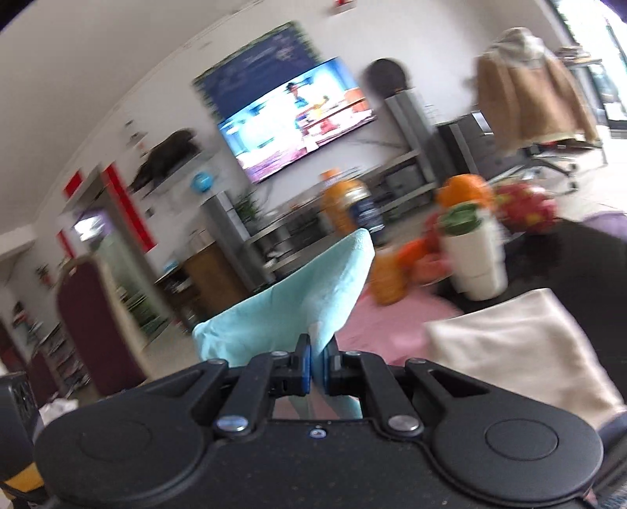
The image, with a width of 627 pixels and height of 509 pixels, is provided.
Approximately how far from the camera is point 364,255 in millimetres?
151

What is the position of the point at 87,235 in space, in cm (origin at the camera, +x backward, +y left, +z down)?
(-295.1, 308.6, -49.3)

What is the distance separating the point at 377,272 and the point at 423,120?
2.079 meters

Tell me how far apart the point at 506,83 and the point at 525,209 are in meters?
1.098

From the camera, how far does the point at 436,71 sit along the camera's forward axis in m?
2.017

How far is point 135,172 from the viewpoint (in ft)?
7.947

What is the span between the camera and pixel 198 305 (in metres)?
2.493

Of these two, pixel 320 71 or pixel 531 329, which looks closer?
pixel 531 329

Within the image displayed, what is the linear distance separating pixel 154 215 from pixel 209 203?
758 millimetres

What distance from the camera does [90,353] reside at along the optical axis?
0.692m

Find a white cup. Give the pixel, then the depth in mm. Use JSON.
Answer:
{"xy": [475, 255], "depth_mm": 385}

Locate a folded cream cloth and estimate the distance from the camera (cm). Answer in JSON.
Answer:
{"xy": [521, 348], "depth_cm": 27.8}

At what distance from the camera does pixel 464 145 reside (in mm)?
1907

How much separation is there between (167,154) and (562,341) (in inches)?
106.56

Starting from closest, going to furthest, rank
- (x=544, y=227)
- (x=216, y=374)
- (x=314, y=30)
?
(x=216, y=374) < (x=544, y=227) < (x=314, y=30)

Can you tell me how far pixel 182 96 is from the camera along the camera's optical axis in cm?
216.4

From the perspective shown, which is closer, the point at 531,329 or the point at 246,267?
the point at 531,329

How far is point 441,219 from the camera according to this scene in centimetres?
43.2

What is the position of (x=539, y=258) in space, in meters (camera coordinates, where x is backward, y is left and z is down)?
(-0.436, -0.411, -0.026)
